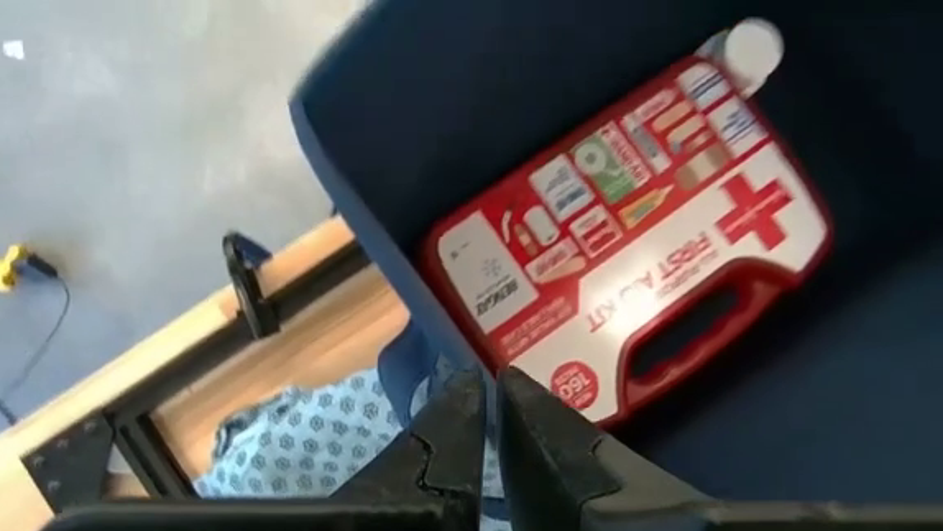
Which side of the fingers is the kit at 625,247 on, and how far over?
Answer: 99 millimeters to the right, more or less.
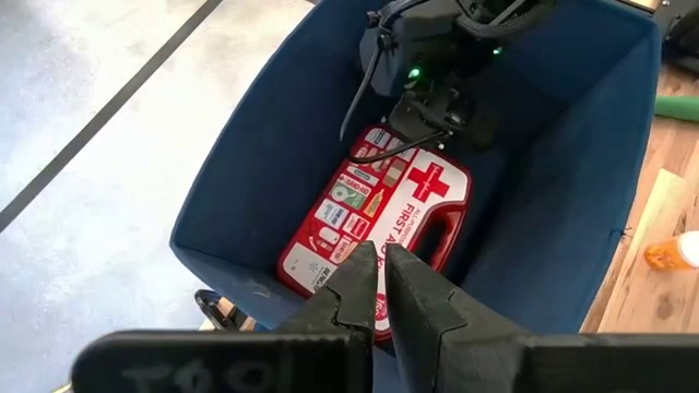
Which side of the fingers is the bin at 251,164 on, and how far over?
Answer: 104 millimeters to the left, more or less.
